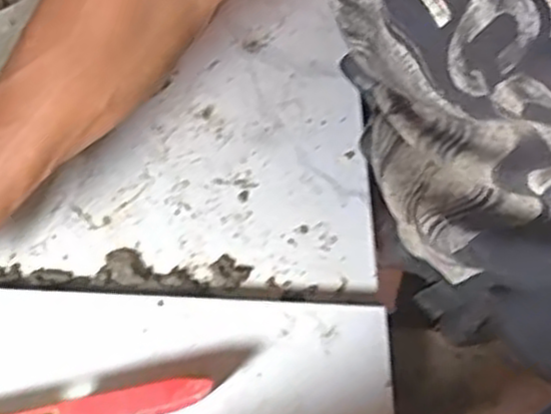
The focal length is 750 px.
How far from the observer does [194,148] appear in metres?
0.61

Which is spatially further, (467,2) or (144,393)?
(144,393)

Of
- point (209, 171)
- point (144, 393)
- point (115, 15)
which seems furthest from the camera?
point (209, 171)

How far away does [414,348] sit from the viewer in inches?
23.20

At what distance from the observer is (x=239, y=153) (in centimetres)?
61.7

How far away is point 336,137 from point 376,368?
0.634 feet

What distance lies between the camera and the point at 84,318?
1.731 ft

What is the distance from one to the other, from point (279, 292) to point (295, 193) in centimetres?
8.3

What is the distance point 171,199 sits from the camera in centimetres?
59.2

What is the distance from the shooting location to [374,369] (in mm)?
542

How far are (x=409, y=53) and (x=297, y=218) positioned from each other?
0.836ft

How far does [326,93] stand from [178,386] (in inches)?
11.38

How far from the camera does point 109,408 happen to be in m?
0.47

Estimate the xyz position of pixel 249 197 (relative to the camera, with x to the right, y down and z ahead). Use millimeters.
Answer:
(-21, -7, 602)

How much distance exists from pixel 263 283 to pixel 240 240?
3.8cm

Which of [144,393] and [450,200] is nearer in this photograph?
[450,200]

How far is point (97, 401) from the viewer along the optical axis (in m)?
0.47

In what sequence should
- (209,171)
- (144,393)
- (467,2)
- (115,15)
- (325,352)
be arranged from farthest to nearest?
(209,171) → (325,352) → (144,393) → (115,15) → (467,2)

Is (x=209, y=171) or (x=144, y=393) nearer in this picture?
(x=144, y=393)

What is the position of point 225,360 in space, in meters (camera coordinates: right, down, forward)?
(-0.035, 0.106, 0.528)

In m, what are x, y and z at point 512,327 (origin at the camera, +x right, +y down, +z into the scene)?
(0.122, 0.062, 0.418)

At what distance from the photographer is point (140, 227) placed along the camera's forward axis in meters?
0.58

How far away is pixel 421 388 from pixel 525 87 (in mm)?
338
